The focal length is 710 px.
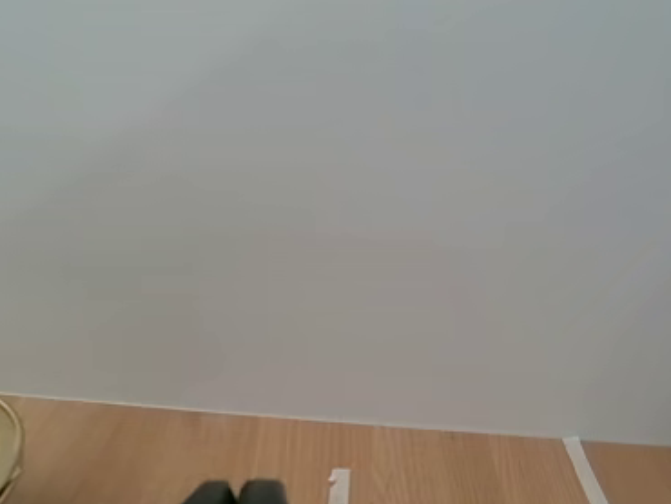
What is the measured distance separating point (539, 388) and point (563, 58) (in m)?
0.220

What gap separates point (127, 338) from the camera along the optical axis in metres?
0.501

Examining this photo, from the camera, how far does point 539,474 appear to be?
1.513ft

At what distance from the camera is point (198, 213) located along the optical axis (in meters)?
0.467

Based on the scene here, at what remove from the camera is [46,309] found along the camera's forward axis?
1.634 ft

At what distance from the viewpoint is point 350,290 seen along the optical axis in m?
0.478

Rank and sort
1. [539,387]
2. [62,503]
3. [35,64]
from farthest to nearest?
[539,387] > [35,64] > [62,503]

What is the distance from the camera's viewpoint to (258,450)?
471 mm

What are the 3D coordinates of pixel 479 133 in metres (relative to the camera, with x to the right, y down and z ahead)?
(0.087, -0.071, 0.438)

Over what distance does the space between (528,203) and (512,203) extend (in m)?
0.010

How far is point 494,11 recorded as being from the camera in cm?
41.6

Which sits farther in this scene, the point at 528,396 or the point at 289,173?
the point at 528,396

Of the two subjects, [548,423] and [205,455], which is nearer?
[205,455]

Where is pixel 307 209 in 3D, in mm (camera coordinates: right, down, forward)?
(-18, -27, 461)

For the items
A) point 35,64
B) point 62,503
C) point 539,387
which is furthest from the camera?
point 539,387

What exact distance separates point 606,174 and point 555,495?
0.204 metres

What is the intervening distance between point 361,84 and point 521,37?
95 millimetres

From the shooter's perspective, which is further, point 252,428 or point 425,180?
point 252,428

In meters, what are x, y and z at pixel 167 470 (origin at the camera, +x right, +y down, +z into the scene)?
(-0.109, 0.142, 0.445)

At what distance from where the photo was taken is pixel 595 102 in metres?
0.429

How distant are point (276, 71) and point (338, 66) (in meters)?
0.037

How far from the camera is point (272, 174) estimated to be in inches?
17.91

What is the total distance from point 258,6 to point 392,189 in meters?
0.134
